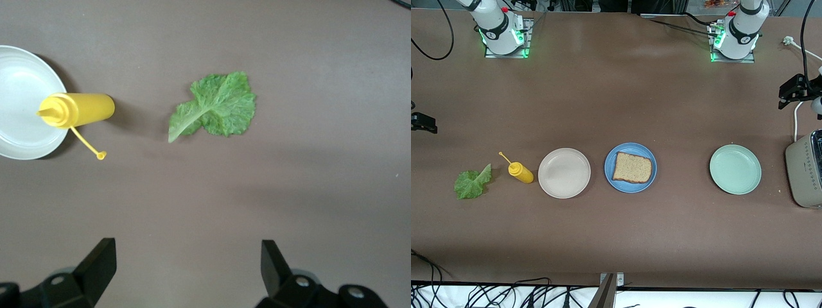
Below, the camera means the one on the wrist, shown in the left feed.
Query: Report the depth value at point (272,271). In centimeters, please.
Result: 12.3
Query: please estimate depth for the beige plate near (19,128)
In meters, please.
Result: 0.465
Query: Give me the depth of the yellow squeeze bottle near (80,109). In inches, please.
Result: 13.2
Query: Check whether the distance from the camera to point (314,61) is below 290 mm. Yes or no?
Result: No.
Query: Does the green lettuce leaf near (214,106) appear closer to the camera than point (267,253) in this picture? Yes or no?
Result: No.
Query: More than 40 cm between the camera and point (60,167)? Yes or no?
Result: Yes.
